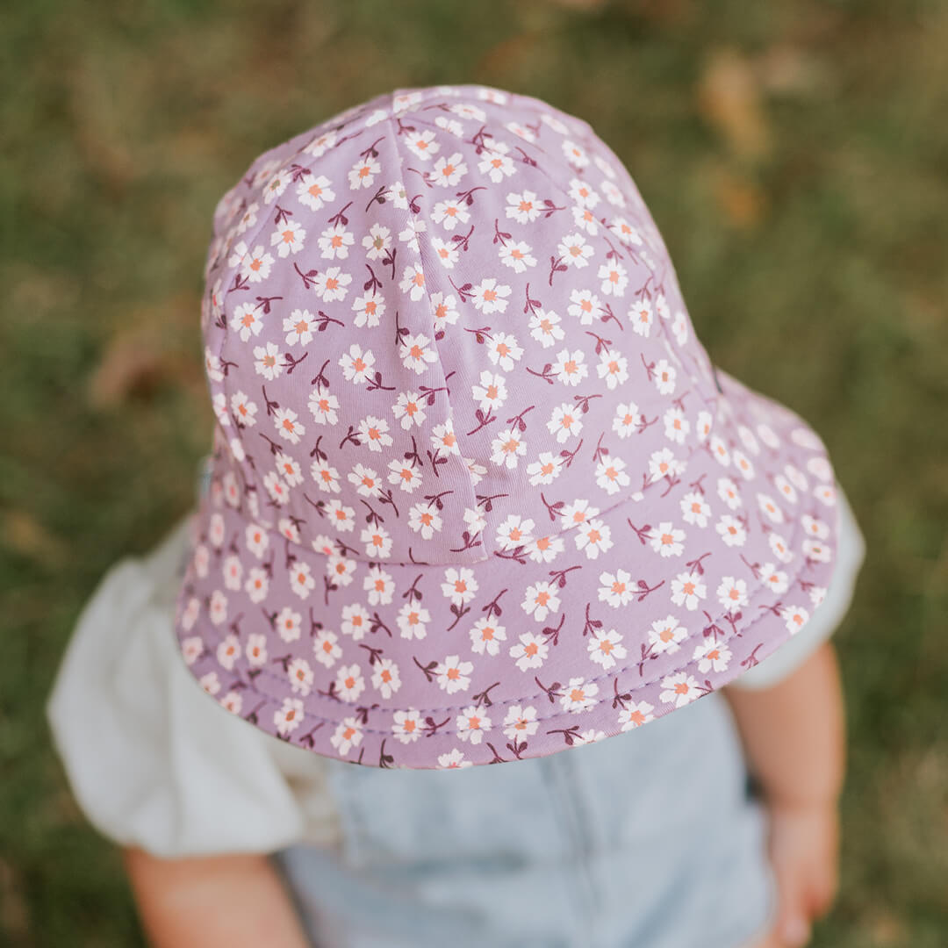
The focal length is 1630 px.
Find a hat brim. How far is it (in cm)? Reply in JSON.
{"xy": [555, 649], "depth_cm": 54.7}
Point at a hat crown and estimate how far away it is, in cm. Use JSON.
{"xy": [445, 333], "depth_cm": 52.2}
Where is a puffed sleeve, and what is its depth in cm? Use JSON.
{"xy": [168, 732], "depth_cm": 64.7}
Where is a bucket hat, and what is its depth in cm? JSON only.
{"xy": [478, 450], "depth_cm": 52.9}
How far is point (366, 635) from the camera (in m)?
0.560
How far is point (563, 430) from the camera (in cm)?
53.4
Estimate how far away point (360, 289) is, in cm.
52.8
